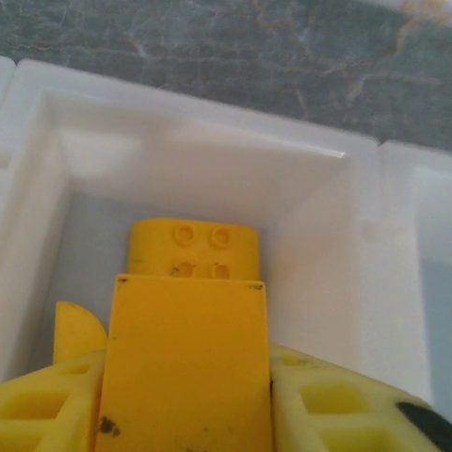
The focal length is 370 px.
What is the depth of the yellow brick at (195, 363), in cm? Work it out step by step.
True size ≈ 3.1 cm
Endpoints: (105, 363), (268, 363)
Size in pixels = 268 - 105 = 163 px
Distance = focal length × true size / size in pixels = 370 × 3.1 / 163 = 7.0 cm
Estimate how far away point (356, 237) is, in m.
0.111
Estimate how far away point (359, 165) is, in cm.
11.9
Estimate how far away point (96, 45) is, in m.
0.217
